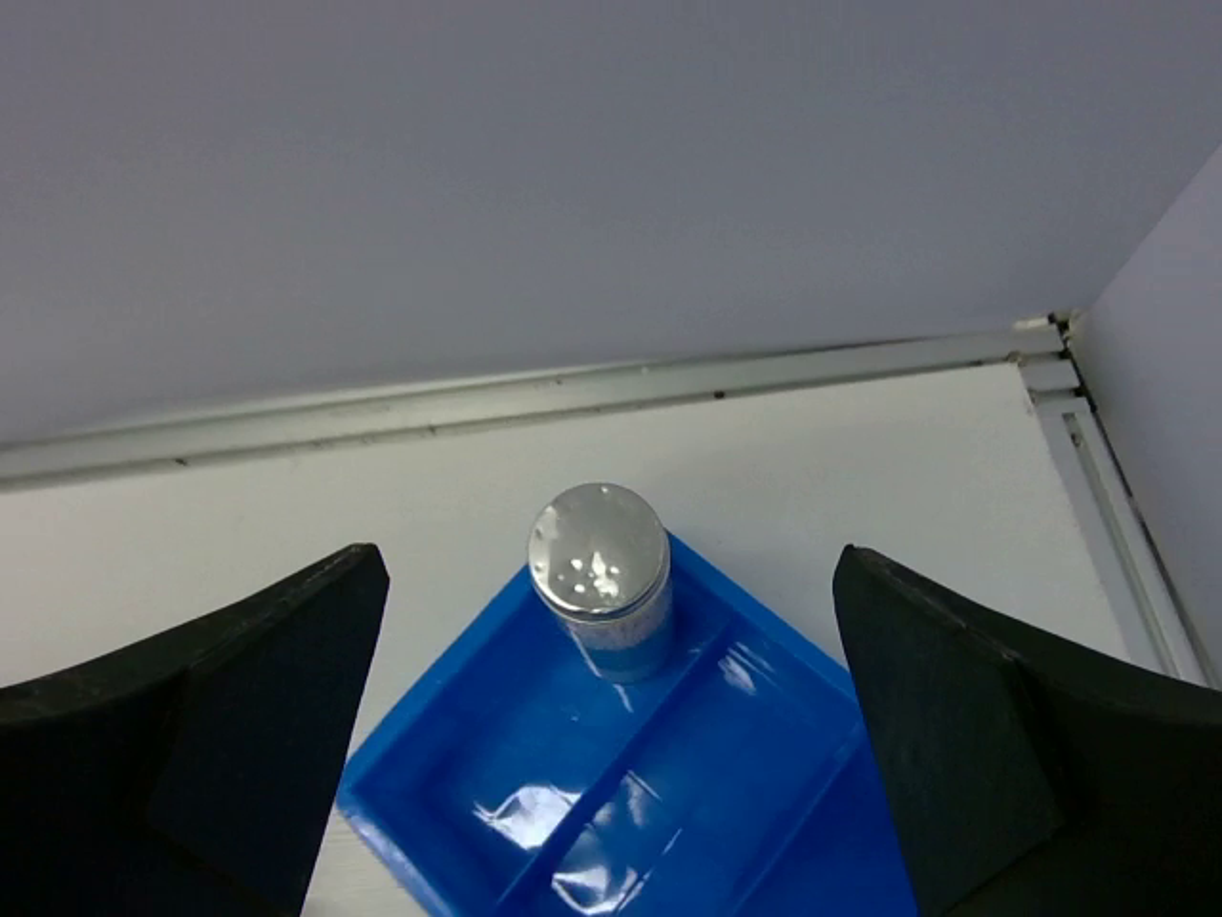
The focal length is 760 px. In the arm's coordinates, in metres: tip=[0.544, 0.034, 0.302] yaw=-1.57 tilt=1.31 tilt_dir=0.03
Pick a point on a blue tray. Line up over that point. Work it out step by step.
Blue tray: at (631, 767)
Where the gripper would land: (653, 724)
Error right in the image: about -0.013 m
Error up in the image: about -0.018 m
Image right, in the arm's axes = (cos(yaw), sin(yaw)) = (cos(-1.57), sin(-1.57)) = (0.001, -1.000)
Image up, in the arm's axes = (-sin(yaw), cos(yaw)) = (1.000, 0.001)
Move = error right * image right + error up * image up = -0.013 * (0.001, -1.000) + (-0.018) * (1.000, 0.001) = (-0.018, 0.013) m
New position = tip + move = (0.544, 0.034) + (-0.018, 0.013) = (0.526, 0.047) m
Length of the move = sqrt((-0.018)^2 + 0.013^2) = 0.022 m
Lined up to begin with (within 0.02 m)? 0.022 >= 0.02, so no
